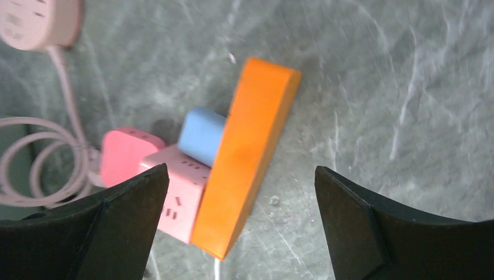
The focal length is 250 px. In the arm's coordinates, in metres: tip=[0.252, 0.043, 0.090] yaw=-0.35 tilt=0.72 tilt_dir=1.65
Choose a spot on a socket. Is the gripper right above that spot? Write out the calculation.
Socket: pixel (40, 23)
Where the gripper would land: (256, 158)
Gap right in the picture ~ -0.226 m
Gap up in the picture ~ 0.107 m
Picture right, in the arm's axes = (cos(yaw), sin(yaw)) = (cos(-0.35), sin(-0.35)) = (0.939, -0.343)
Picture up, in the arm's axes = (-sin(yaw), cos(yaw)) = (0.343, 0.939)
Move = gap right * picture right + gap up * picture up = -0.226 * (0.939, -0.343) + 0.107 * (0.343, 0.939) = (-0.176, 0.178) m
Target = tip + move = (0.252, 0.043) + (-0.176, 0.178) = (0.076, 0.221) m
Length of the move = sqrt((-0.176)**2 + 0.178**2) = 0.250 m
Lined up (within 0.02 m)? 0.250 >= 0.02, so no
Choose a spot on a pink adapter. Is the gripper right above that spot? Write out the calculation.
Pink adapter: pixel (129, 144)
Where the gripper would land: (256, 158)
Gap right in the picture ~ -0.125 m
Gap up in the picture ~ -0.003 m
Picture right, in the arm's axes = (cos(yaw), sin(yaw)) = (cos(-0.35), sin(-0.35)) = (0.939, -0.343)
Picture up, in the arm's axes = (-sin(yaw), cos(yaw)) = (0.343, 0.939)
Move = gap right * picture right + gap up * picture up = -0.125 * (0.939, -0.343) + (-0.003) * (0.343, 0.939) = (-0.118, 0.040) m
Target = tip + move = (0.252, 0.043) + (-0.118, 0.040) = (0.134, 0.083) m
Length of the move = sqrt((-0.118)**2 + 0.040**2) = 0.125 m
Lined up (within 0.02 m)? 0.125 >= 0.02, so no
